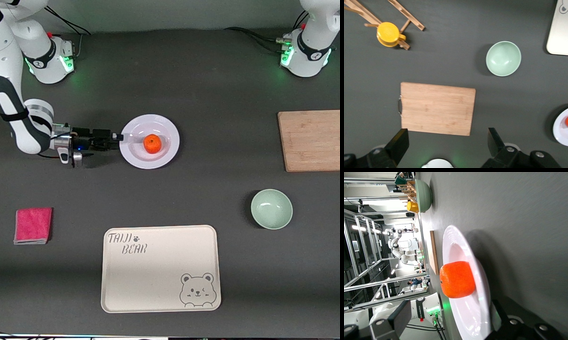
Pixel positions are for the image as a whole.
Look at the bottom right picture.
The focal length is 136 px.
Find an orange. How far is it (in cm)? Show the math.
Pixel: (457, 279)
Edges: (452, 262), (461, 297)
Size in pixels = √((461 − 452)² + (297 − 262)²) = 36 px
True size ≈ 5.9 cm
Depth = focal length × true size / size in pixels = 136 × 5.9 / 36 = 22.3 cm
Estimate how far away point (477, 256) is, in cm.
22.4
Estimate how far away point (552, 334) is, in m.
0.089
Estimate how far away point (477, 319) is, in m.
0.223
